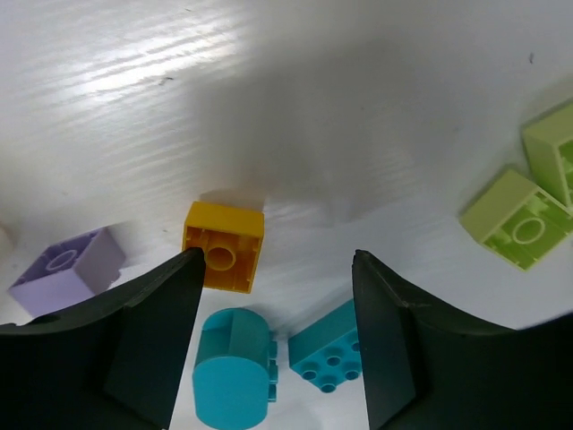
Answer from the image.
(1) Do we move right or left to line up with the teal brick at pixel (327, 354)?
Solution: right
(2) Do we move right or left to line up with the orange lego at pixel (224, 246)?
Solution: left
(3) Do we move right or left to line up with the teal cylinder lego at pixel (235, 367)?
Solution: left
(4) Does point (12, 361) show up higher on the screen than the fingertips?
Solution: no
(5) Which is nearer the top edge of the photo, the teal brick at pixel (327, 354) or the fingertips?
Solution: the fingertips
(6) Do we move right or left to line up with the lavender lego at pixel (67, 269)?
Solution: left
